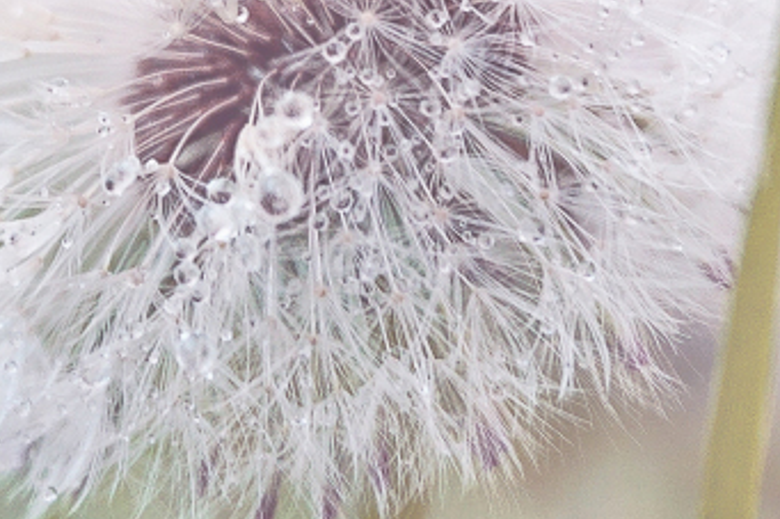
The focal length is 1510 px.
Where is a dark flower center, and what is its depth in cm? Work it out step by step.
Location: (337, 58)
Opposite edges: (131, 113), (520, 14)
Apparent size = √((520 - 131)² + (113 - 14)²) = 401 px
True size ≈ 1.6 cm
Distance = focal length × true size / apparent size = 1510 × 1.6 / 401 = 6.0 cm
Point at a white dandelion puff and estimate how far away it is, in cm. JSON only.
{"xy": [300, 81], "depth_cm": 6.2}
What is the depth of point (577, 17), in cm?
6.3
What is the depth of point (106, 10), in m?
0.06
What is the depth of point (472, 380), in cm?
6.2
